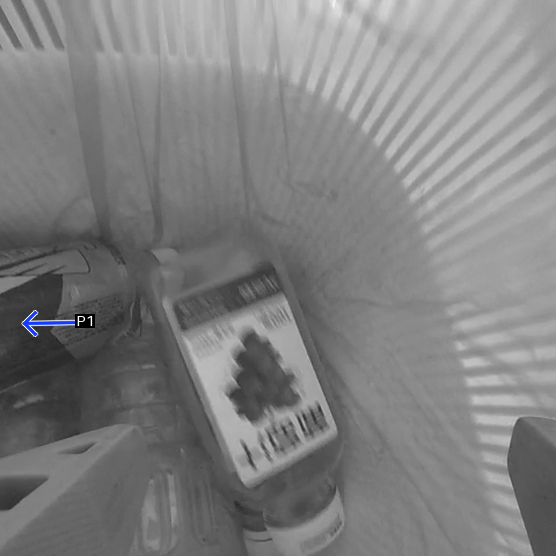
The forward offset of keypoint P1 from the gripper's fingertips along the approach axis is 89 mm.
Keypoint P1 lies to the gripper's left.
